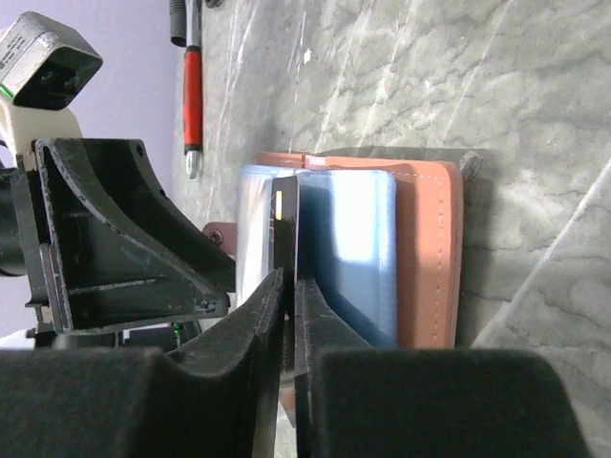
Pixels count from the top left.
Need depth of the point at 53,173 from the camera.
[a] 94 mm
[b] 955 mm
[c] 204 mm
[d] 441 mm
c
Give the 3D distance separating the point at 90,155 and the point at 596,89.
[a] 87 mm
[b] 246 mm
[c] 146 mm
b
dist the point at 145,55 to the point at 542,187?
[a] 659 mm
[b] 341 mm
a
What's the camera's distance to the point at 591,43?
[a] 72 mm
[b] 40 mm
a
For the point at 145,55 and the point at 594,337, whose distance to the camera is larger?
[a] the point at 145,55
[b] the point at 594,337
a
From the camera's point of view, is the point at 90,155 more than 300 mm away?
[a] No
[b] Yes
a
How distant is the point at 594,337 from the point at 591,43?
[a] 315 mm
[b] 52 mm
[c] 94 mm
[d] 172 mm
b
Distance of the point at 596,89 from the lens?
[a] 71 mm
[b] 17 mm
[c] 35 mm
a
